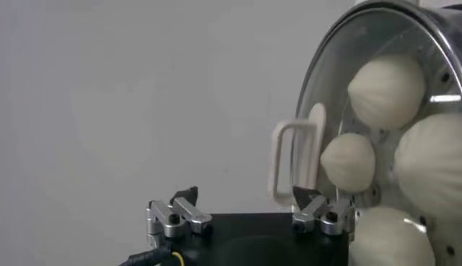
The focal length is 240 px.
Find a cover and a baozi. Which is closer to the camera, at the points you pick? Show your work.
Cover: at (325, 87), depth ≈ 31.3 cm
Baozi: at (386, 82), depth ≈ 22.6 cm
Compare the depths: 22.6 < 31.3
Answer: baozi
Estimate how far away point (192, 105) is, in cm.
53.5
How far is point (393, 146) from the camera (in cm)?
25.0
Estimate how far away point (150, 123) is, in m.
0.53
